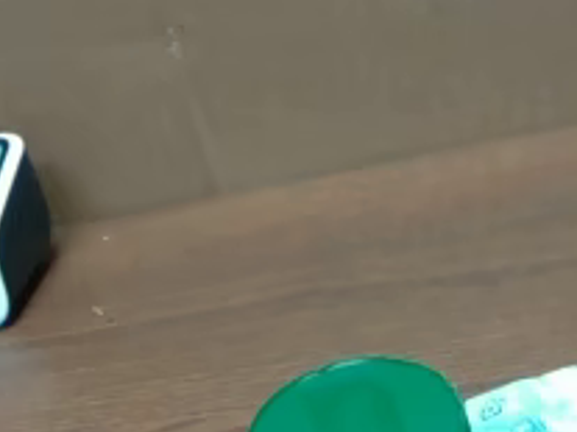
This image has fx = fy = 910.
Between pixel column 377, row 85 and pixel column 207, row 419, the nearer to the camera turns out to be pixel column 207, row 419.
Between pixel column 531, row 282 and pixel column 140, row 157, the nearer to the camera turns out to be pixel column 531, row 282.
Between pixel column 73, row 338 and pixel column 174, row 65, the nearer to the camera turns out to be pixel column 73, row 338.
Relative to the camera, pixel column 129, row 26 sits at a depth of 61.1 cm.
